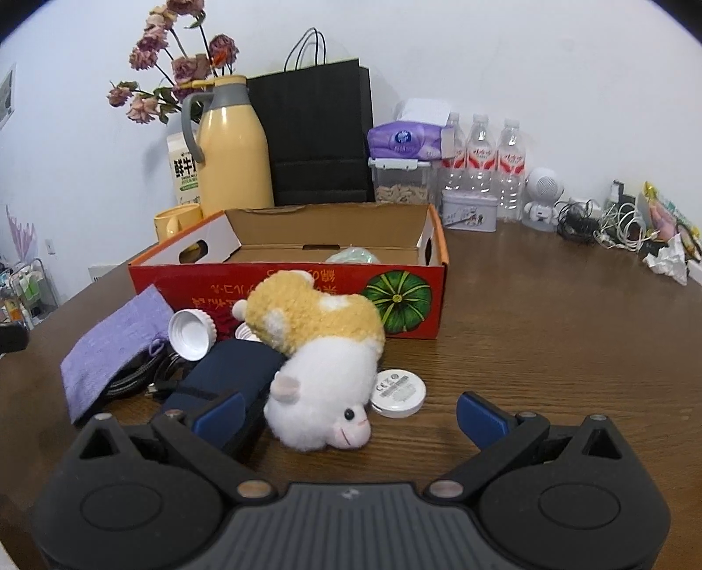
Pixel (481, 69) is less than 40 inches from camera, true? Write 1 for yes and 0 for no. 1
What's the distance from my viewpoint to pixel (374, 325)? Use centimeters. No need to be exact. 22 centimeters
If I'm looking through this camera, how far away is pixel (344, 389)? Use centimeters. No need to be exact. 18 centimeters
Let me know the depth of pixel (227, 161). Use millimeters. 476 millimeters
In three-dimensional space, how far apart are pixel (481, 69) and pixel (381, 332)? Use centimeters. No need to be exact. 63 centimeters
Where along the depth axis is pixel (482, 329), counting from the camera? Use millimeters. 291 millimeters
